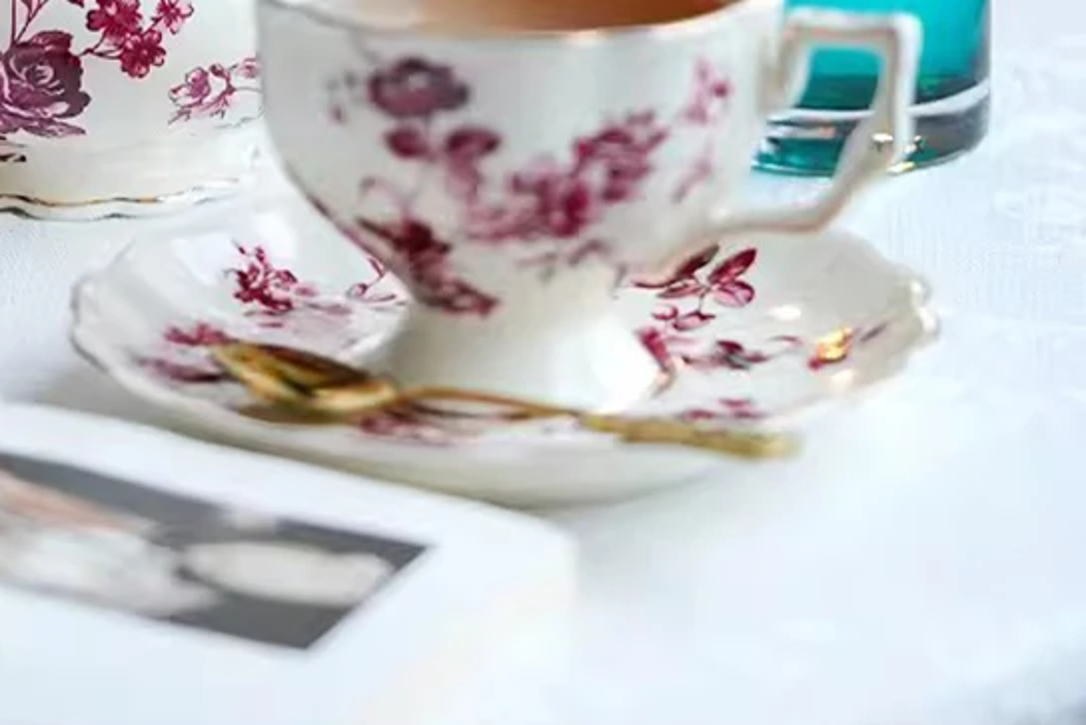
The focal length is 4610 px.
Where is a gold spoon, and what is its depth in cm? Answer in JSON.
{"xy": [382, 394], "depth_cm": 84.6}
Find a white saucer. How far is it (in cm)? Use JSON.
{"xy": [348, 310], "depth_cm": 89.6}
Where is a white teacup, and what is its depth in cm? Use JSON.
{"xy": [545, 124], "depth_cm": 81.8}
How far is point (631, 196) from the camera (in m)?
0.828
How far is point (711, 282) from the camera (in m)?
0.899
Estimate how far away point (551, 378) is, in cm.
85.0
